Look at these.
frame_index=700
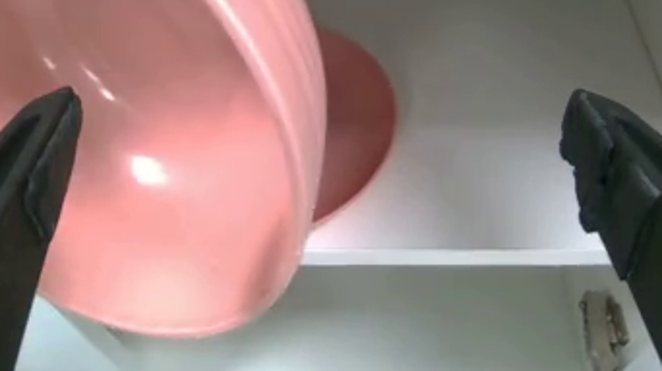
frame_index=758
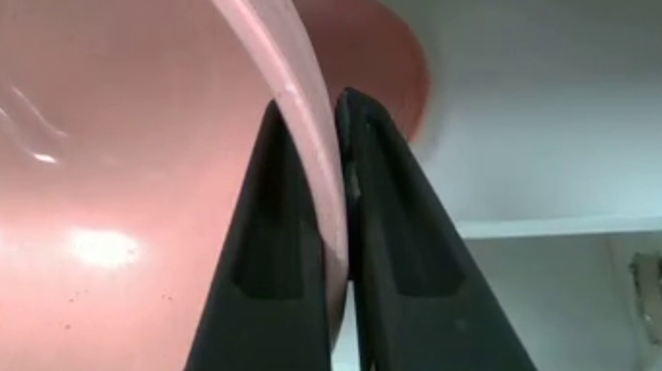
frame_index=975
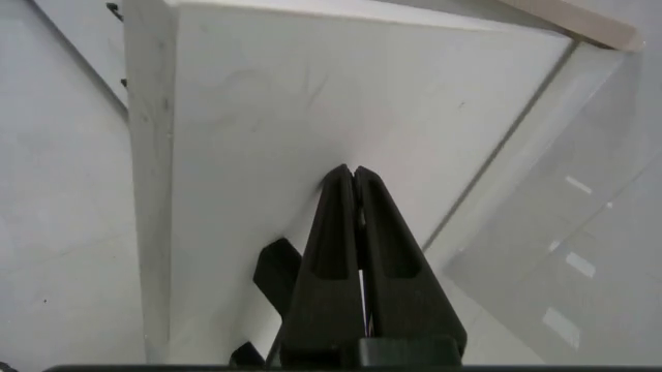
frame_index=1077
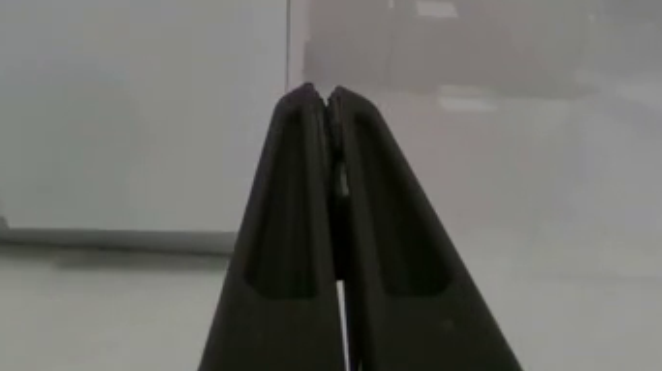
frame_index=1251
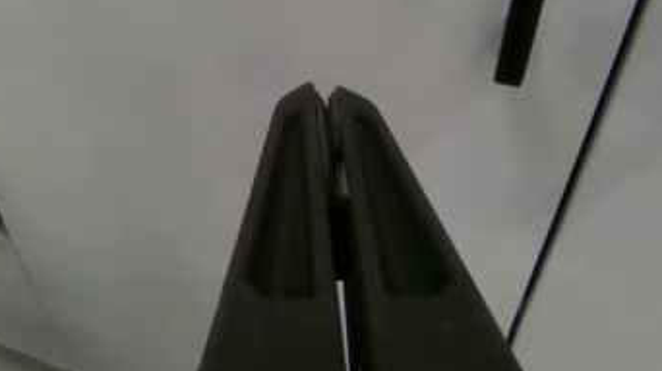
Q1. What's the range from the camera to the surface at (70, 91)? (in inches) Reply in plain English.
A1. It's 14.4 inches away.

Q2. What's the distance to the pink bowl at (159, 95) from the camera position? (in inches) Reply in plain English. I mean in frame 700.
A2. Estimated at 7.5 inches.

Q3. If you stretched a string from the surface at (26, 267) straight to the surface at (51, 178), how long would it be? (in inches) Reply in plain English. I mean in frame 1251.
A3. Roughly 5.8 inches.

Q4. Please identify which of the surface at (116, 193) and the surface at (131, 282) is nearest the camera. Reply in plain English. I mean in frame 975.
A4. Closer: the surface at (131, 282)

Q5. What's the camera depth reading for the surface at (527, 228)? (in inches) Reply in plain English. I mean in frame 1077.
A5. About 42.1 inches from the camera.

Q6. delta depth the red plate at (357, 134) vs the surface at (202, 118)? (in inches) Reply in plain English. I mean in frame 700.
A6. Estimated 6.9 inches.

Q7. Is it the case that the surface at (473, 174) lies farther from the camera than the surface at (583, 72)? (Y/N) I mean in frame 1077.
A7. N.

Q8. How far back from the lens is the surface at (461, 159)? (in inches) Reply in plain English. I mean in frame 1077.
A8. The depth is 46.6 inches.

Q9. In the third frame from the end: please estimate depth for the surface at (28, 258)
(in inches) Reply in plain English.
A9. 28.8 inches or so.

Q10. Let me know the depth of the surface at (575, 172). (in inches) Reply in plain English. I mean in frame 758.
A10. That's 12.8 inches.

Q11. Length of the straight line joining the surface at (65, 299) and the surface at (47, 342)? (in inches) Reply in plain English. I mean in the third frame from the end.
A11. The distance is about 3.4 inches.

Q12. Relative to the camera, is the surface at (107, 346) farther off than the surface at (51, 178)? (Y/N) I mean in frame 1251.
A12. Y.

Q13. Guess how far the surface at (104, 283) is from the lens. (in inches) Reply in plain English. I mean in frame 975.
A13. 30.1 inches.

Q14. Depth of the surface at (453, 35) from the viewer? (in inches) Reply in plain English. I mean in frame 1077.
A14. I'd say 55.0 inches.

